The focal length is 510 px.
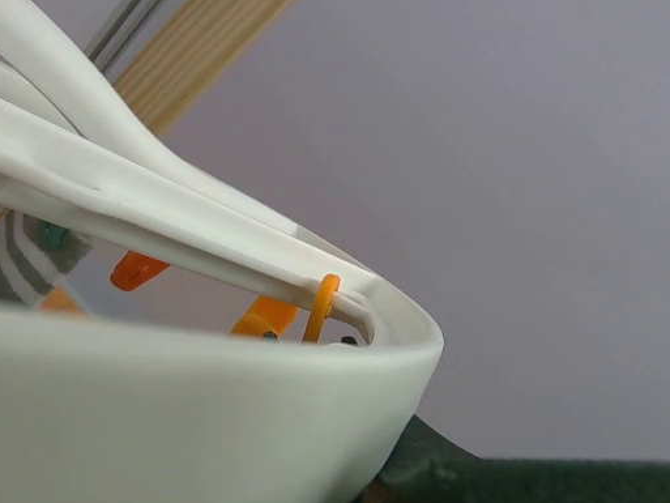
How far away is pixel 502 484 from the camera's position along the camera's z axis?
0.107 feet

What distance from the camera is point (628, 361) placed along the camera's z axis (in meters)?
0.67

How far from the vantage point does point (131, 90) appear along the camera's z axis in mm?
371

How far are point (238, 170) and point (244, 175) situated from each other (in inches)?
0.46

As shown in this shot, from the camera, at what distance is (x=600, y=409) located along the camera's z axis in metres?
0.69

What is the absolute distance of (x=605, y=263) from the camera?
0.65 metres

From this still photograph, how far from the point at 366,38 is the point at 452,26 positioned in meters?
0.10

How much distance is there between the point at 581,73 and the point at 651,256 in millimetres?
238

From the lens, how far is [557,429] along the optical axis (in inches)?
28.03

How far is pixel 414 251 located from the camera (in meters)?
0.69

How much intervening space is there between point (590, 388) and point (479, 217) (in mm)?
280

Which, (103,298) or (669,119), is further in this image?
(103,298)

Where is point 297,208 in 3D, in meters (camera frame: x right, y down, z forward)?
(-0.053, -0.059, 0.710)

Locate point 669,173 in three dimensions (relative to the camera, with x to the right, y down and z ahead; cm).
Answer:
(39.1, -9.1, 61.2)

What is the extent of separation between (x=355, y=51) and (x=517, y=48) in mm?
192

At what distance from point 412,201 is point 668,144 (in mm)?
299

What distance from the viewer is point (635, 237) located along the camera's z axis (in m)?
0.64

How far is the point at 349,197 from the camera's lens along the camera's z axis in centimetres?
69.1

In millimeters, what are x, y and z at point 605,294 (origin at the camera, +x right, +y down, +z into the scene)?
(344, 55, 657)
